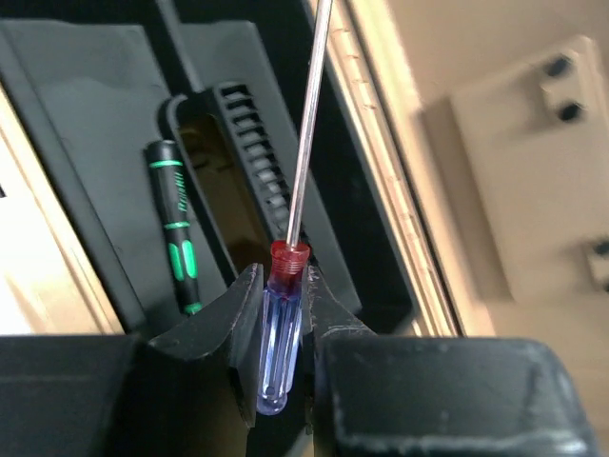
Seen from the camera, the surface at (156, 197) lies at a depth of 215 mm.
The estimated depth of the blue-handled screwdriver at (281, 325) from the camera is 136 mm.
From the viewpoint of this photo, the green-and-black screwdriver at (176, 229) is 213 mm away.
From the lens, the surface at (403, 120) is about 289 mm away.
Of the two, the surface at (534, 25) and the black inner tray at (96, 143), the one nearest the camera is the black inner tray at (96, 143).
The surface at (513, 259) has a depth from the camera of 283 mm.
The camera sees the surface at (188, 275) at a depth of 214 mm.
